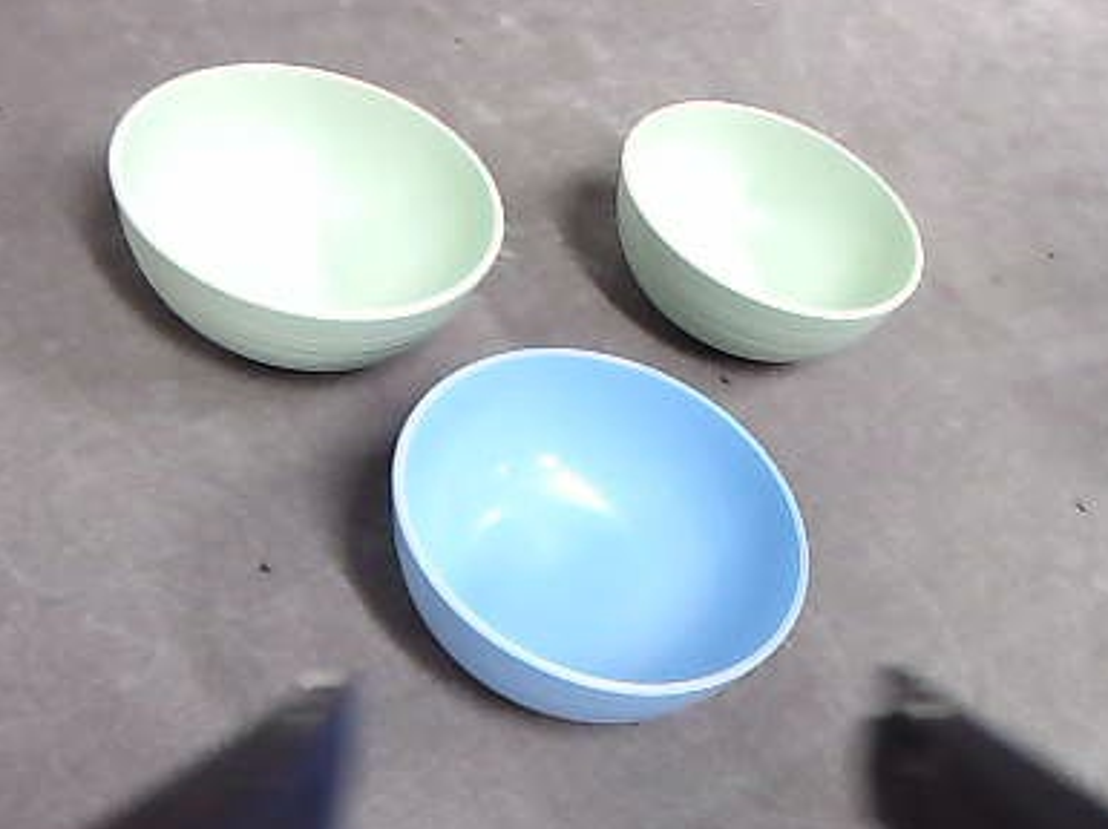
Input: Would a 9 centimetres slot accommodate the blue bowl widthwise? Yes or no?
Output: no
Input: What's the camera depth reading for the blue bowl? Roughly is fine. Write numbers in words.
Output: forty-six centimetres
